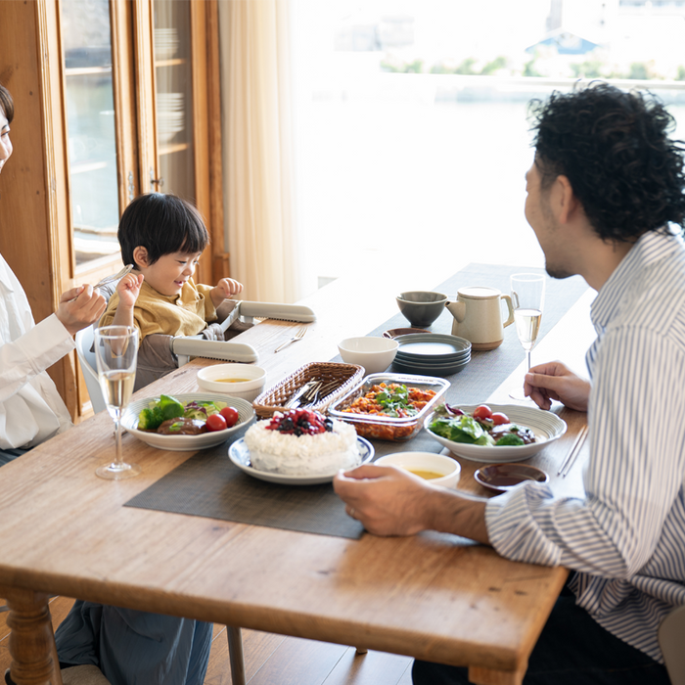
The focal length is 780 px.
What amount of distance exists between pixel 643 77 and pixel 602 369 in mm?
3135

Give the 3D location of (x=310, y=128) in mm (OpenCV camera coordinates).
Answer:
(-169, -1137, 4156)

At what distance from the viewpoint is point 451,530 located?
3.44ft

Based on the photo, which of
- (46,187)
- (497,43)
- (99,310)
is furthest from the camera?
(497,43)

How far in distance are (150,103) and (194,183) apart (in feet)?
2.09

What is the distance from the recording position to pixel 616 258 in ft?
4.02

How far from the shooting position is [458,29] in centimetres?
384

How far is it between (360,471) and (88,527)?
15.2 inches

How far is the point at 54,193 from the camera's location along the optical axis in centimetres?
286

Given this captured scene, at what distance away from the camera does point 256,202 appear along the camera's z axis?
420 cm

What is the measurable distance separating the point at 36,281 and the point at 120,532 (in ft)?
6.83

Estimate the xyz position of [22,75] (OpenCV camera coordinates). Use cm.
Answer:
(-113, -94, 276)

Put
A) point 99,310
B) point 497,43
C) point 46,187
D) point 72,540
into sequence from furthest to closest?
point 497,43 > point 46,187 > point 99,310 > point 72,540

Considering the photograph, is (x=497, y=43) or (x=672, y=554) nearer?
(x=672, y=554)

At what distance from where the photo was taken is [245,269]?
4297mm

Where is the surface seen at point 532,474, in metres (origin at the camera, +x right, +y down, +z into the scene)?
(0.30, 0.21, 1.22)

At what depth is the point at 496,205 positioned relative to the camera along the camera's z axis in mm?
4047

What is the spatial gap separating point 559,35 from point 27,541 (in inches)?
137

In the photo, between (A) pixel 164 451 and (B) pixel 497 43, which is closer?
(A) pixel 164 451

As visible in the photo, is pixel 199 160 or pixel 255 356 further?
pixel 199 160

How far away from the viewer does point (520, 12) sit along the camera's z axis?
3.71 metres

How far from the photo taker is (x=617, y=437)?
3.17ft

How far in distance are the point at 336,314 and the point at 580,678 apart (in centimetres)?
126
